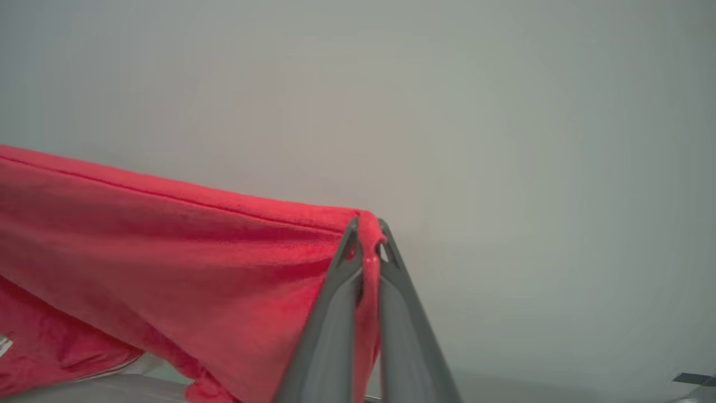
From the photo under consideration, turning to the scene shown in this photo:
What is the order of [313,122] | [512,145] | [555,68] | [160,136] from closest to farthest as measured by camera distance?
[555,68], [512,145], [313,122], [160,136]

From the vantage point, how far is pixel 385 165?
0.240 meters

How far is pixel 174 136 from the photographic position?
0.273m

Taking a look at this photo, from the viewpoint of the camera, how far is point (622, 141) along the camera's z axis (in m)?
0.187

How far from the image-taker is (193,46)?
212 millimetres

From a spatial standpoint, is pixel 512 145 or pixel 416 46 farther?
pixel 512 145

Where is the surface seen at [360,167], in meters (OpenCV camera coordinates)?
(0.003, -0.030, 0.249)

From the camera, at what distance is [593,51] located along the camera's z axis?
0.164 m

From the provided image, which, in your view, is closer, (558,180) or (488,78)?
(488,78)

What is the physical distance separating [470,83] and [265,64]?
0.501 feet

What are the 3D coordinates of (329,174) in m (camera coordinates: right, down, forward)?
(-0.026, -0.025, 0.260)

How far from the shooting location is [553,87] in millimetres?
179

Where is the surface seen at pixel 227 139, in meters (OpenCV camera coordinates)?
(-0.127, -0.060, 0.267)

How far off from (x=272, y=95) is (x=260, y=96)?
0.45 inches

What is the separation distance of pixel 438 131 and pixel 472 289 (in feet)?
0.712

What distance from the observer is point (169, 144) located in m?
0.276

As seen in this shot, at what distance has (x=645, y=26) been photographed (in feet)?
0.498

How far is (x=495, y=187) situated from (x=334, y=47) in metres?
0.167

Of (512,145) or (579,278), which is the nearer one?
(512,145)

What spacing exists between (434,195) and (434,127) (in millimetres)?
63

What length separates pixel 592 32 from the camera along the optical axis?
0.524ft

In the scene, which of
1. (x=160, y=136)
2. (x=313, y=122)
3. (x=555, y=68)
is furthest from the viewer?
(x=160, y=136)

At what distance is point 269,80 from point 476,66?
15.4 cm
